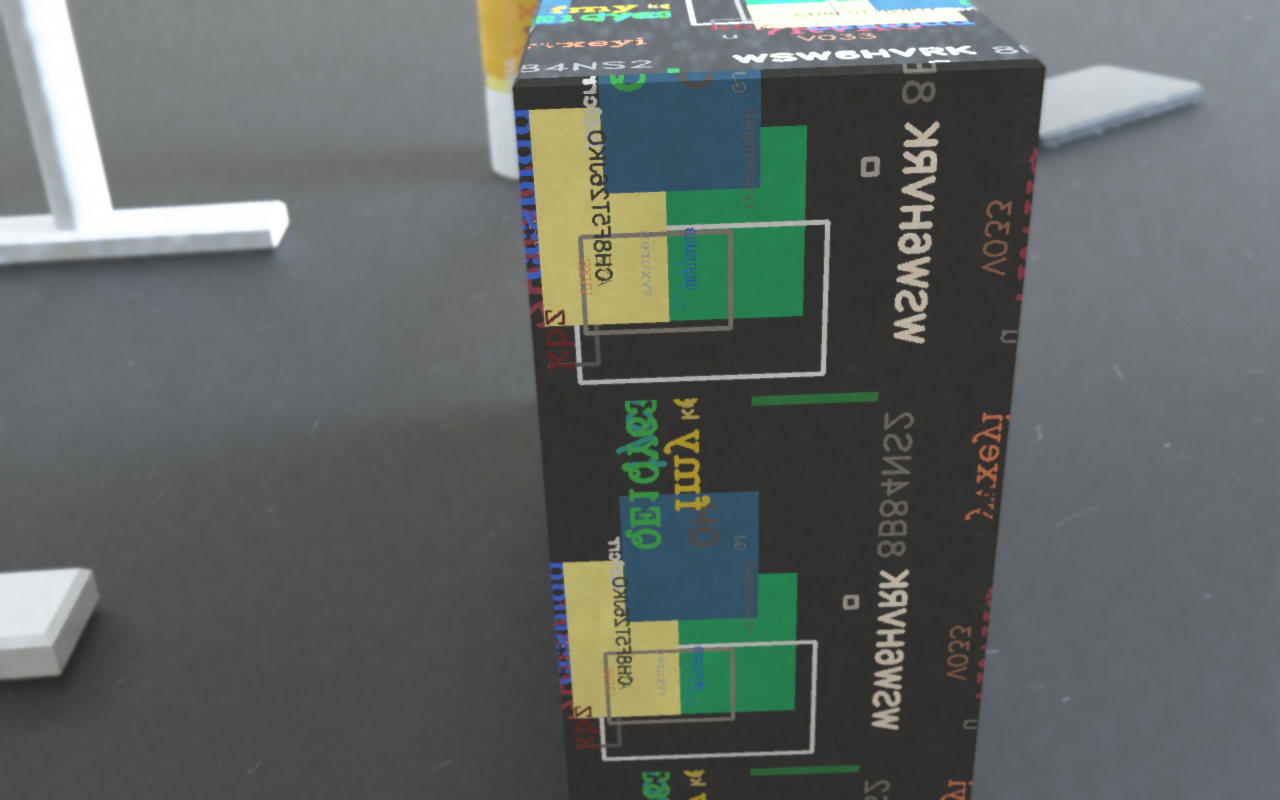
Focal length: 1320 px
Prompt: As seen in the photo, which lies farther from the camera: the point at <832, 133> or the point at <355, 583>? Answer in a sentence.
Response: When the point at <832, 133> and the point at <355, 583> are compared by camera distance, the farther is the point at <355, 583>.

Prompt: In terms of distance to the camera, which is greater: the point at <457, 102> or the point at <802, 777>? Answer in a sentence.
Response: Looking at the point at <457, 102> and the point at <802, 777>, the one further back is the point at <457, 102>.

Prompt: Kindly provide the distance between the point at <802, 777> and the point at <457, 102>. Answer in a sentence.
Response: The Euclidean distance from the point at <802, 777> to the point at <457, 102> measures 24.4 in.

Prompt: The point at <522, 297> is how far from the point at <182, 437>? Answer in a sentence.
Response: Measured in 3D, the distance from the point at <182, 437> to the point at <522, 297> is 5.5 in.

Prompt: Which is nearest the camera out of the point at <182, 437> and the point at <522, 297>? Answer in a sentence.
Response: The nearer to the camera, of the point at <182, 437> and the point at <522, 297>, is the point at <182, 437>.

Prompt: Camera distance of the point at <947, 788>? Answer in a sentence.
Response: The estimated depth of the point at <947, 788> from the camera is 7.8 in.

Prompt: For the log: distance between the point at <832, 133> and the point at <355, 583>? Answer in a sentence.
Response: A string stretched from the point at <832, 133> to the point at <355, 583> would measure 8.5 in.

